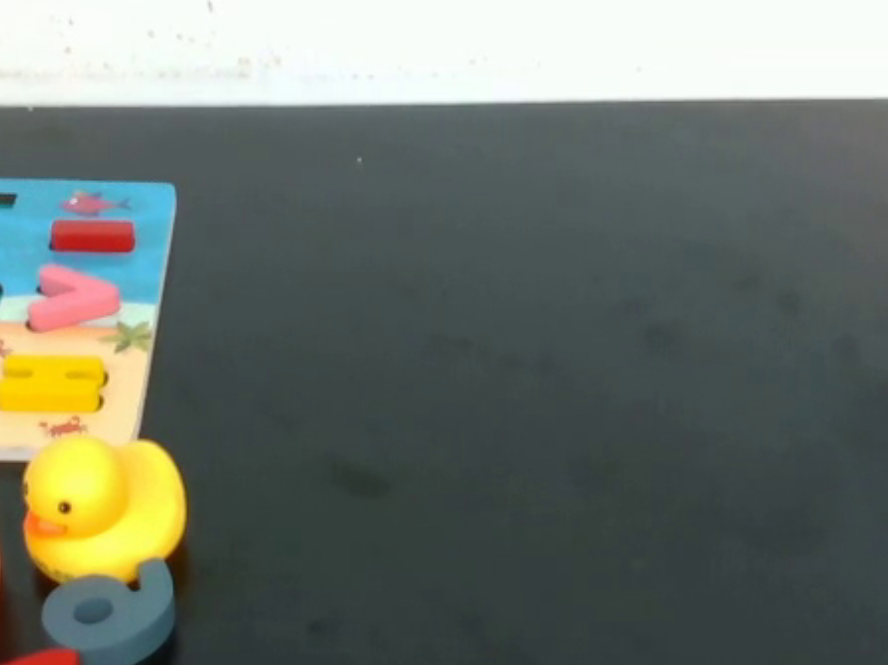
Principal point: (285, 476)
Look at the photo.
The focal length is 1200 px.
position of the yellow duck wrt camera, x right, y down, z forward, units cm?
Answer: (-5.0, 0.9, 33.2)
